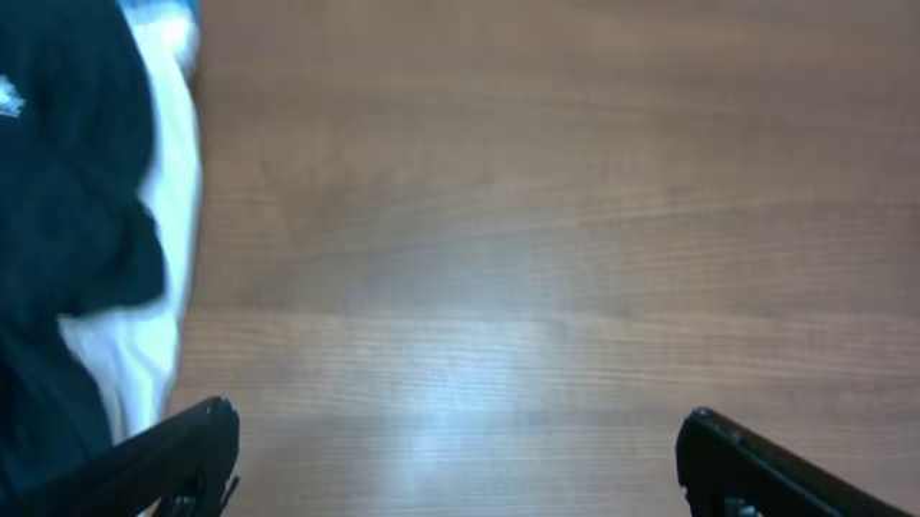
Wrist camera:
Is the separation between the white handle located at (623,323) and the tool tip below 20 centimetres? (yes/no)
white handle not visible
